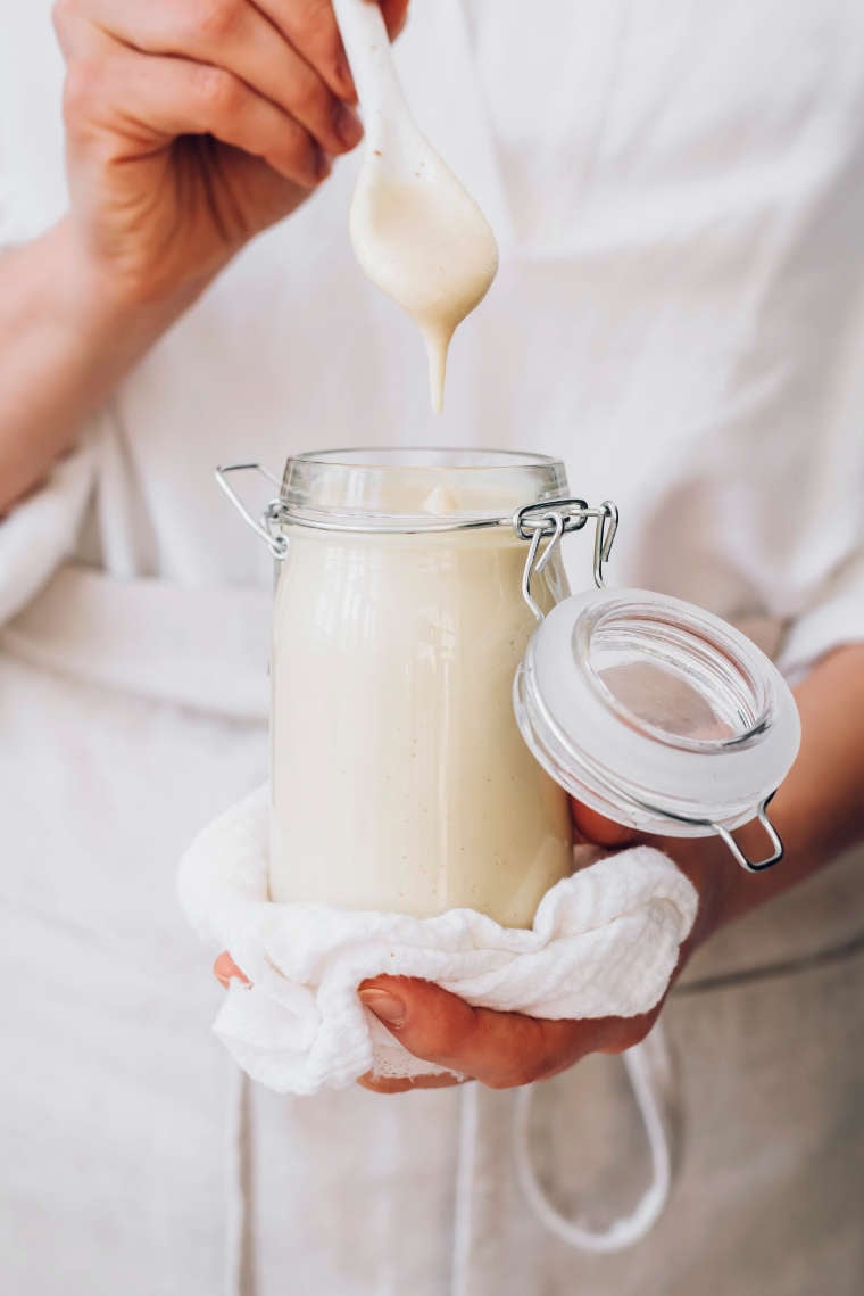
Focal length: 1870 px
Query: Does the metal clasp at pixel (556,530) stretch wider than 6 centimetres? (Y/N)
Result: N
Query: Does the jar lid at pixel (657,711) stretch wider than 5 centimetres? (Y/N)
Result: Y
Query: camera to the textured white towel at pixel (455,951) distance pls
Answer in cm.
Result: Approx. 53.5 centimetres
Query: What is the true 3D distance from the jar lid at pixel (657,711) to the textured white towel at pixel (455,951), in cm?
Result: Approx. 9.2 centimetres
